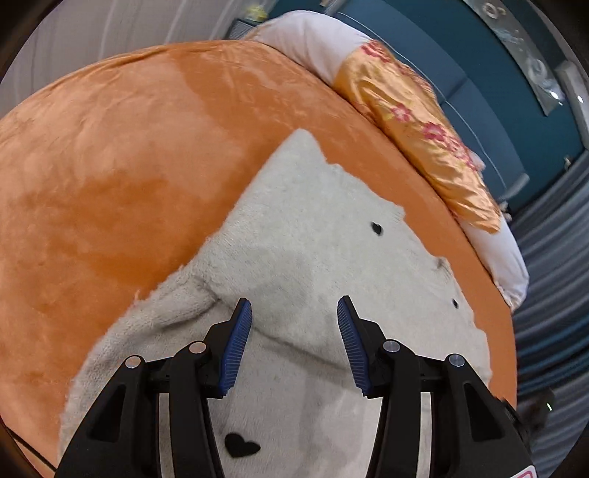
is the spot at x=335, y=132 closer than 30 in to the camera Yes
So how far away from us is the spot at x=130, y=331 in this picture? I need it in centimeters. 9.0
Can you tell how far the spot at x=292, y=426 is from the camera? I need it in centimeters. 10.8
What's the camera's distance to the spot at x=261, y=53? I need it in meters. 0.437
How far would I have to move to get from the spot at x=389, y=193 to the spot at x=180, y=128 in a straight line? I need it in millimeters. 335
